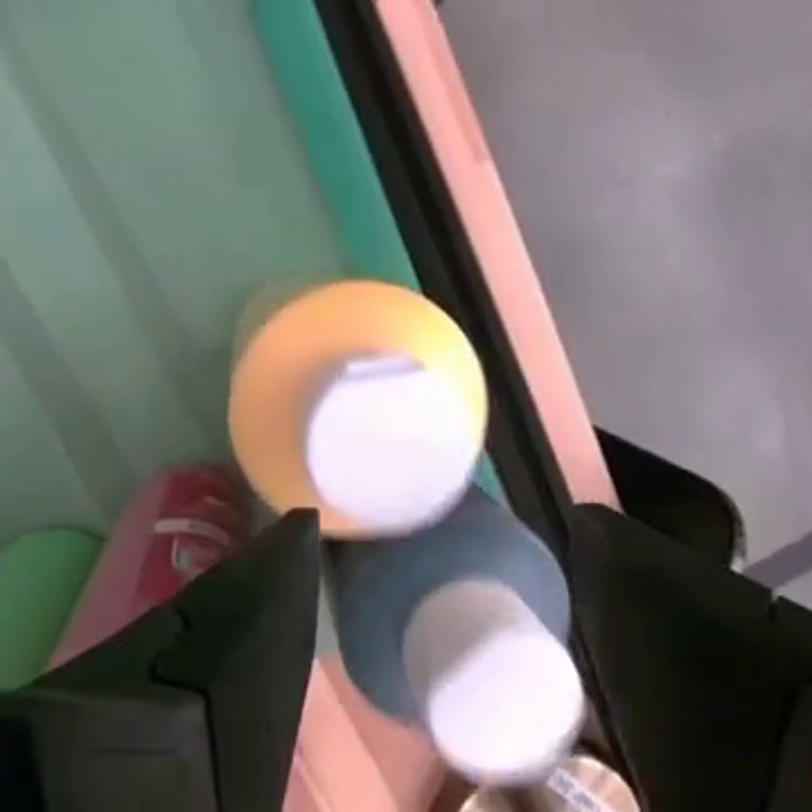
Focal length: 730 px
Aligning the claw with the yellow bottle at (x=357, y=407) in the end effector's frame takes 16 mm to the left and 11 mm up.
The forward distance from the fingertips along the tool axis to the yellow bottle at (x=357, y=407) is 22 mm.
